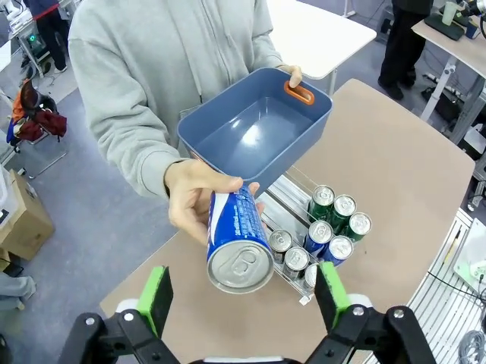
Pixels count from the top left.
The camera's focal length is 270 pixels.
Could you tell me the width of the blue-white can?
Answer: about 48 millimeters
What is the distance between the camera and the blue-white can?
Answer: about 205 millimeters
